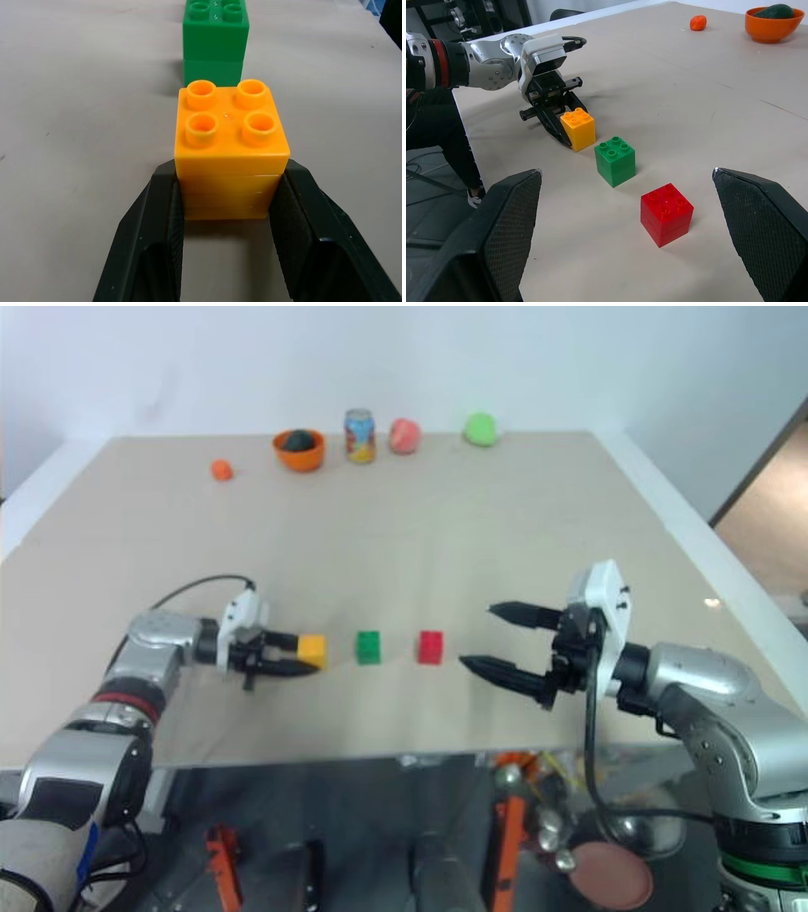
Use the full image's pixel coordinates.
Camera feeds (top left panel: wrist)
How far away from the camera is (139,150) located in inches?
4.42

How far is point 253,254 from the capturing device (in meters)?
0.081

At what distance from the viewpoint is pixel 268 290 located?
2.96 inches

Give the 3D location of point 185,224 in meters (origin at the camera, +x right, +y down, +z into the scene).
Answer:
(-0.006, 0.025, 0.085)

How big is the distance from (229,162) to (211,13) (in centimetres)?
8.3

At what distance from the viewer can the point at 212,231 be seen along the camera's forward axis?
84 millimetres

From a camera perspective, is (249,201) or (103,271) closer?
(103,271)

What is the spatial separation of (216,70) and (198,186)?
7.4cm

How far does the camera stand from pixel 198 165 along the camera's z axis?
7.2cm

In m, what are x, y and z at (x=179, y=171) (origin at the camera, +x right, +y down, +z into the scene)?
(-0.006, 0.006, 0.074)

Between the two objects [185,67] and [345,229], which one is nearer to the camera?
[345,229]

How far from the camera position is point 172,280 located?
6.6 centimetres

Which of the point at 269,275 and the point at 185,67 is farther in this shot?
the point at 185,67

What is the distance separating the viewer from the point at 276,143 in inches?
2.86

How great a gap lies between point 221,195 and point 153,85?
0.091 m

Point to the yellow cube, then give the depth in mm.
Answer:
(229, 148), 72 mm

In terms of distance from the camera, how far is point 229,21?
113 mm
